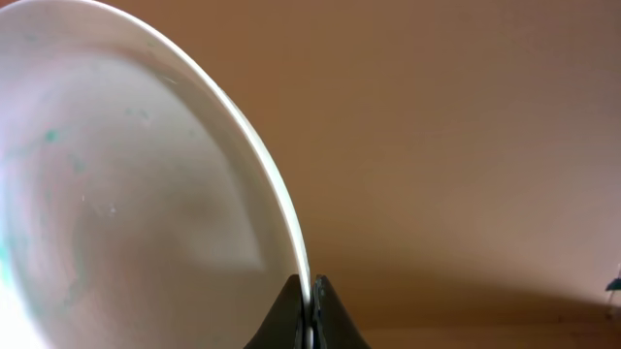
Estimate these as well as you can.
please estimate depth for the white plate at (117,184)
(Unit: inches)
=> 4.6
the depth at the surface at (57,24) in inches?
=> 4.0
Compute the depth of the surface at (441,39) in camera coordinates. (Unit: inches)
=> 16.2
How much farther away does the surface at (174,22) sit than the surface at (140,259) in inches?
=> 12.4
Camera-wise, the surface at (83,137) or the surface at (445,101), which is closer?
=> surface at (83,137)
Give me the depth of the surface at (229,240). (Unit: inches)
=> 4.2
